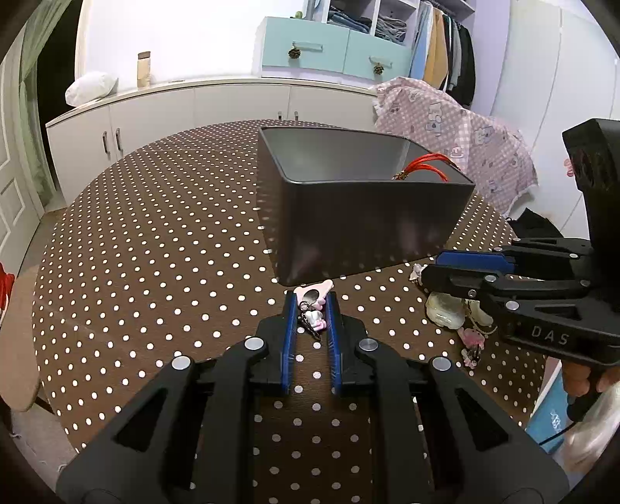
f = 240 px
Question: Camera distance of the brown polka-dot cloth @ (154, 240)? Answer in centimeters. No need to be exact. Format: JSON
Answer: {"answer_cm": 15}

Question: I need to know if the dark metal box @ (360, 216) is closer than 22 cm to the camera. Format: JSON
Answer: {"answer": true}

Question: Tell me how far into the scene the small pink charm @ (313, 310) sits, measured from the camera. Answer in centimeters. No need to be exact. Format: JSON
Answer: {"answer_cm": 12}

